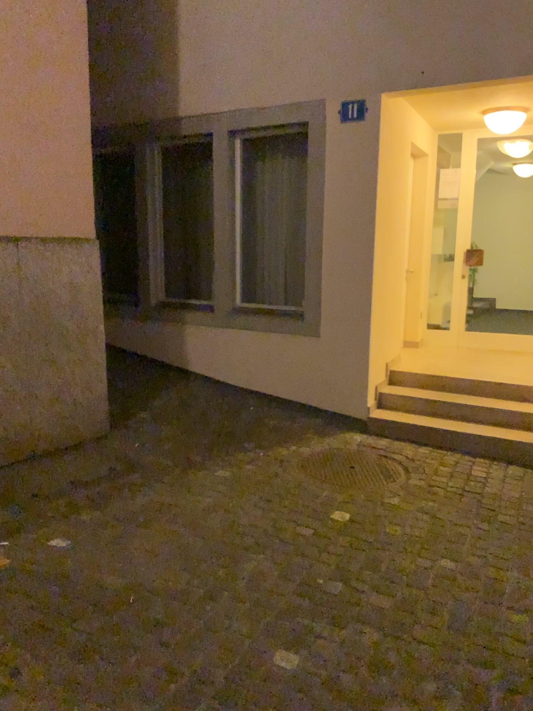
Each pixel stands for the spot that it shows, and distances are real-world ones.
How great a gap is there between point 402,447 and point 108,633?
271cm

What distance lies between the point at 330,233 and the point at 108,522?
2.87 m

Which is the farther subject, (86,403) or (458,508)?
(86,403)

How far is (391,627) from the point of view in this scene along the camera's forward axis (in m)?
2.26

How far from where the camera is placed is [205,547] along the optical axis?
2744 millimetres

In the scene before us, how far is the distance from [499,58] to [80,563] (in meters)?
4.05

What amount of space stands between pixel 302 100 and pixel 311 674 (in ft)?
13.7

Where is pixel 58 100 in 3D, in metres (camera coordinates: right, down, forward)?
(-1.33, -1.59, 3.79)

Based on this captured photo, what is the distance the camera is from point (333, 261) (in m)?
4.79

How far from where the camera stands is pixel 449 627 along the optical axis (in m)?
2.28

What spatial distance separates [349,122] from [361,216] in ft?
2.37

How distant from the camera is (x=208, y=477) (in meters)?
3.59

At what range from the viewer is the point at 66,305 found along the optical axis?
3.97 metres

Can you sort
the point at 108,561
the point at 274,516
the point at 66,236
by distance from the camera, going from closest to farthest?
the point at 108,561 → the point at 274,516 → the point at 66,236

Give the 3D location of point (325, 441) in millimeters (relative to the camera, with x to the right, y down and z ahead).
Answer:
(438, 692, 4352)

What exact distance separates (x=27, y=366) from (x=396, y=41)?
344 cm

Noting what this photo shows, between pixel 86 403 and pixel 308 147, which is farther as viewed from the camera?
pixel 308 147

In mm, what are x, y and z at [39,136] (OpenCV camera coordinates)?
(-1422, -1328, 3707)

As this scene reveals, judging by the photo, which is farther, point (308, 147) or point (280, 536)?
point (308, 147)

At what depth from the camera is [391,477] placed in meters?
3.73

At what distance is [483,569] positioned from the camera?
8.87 feet

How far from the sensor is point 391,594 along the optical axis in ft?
8.08

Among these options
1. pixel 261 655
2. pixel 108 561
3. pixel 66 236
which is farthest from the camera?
pixel 66 236
